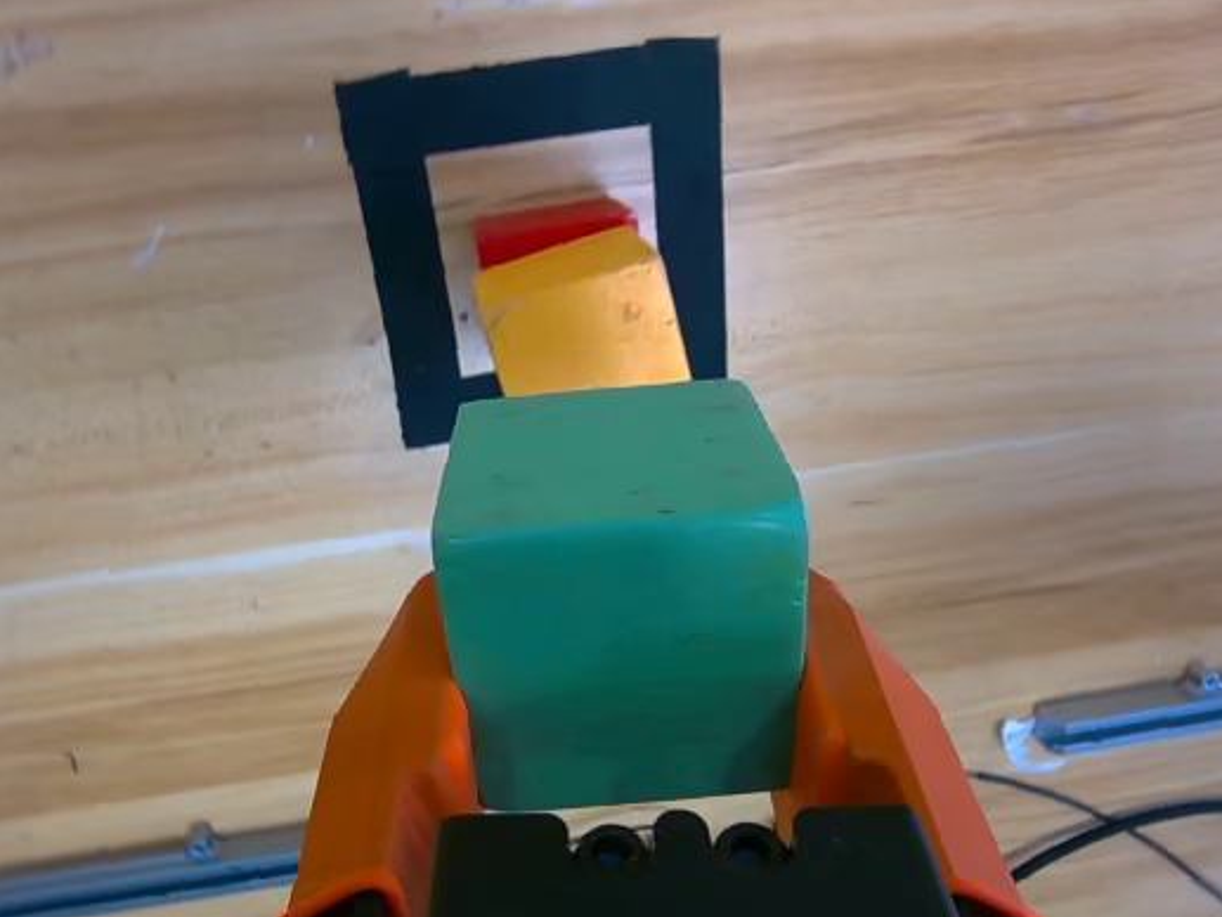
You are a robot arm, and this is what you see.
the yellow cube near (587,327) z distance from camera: 0.198 m
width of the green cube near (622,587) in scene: 0.042 m
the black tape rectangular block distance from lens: 0.262 m
